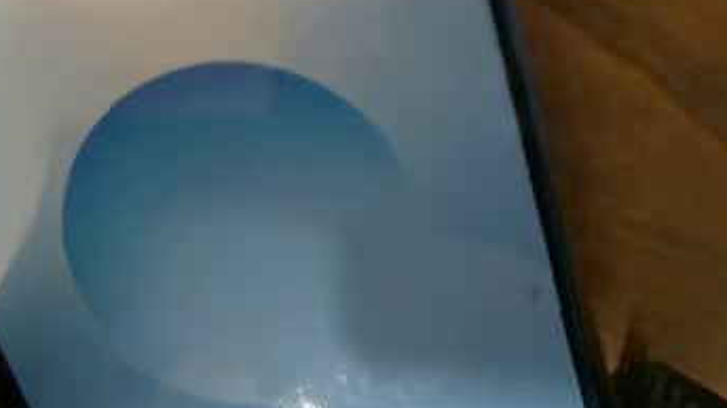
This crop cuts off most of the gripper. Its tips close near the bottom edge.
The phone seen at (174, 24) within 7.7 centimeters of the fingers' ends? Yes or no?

yes

